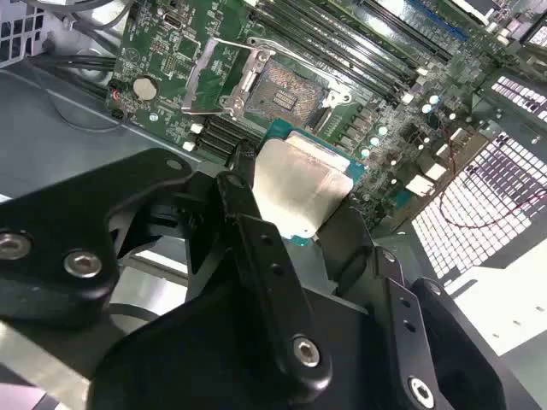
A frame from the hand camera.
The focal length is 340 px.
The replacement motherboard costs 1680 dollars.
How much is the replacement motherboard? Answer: 1680 dollars
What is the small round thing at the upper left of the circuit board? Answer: It looks like a silver coin cell battery.
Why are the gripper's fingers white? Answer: They aren't white; the gripper's fingers are black.
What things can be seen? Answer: Black gripper, processor, circuit board, socket, memory slots, coin battery, cables, metal case
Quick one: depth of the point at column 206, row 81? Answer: Roughly 11.7 inches.
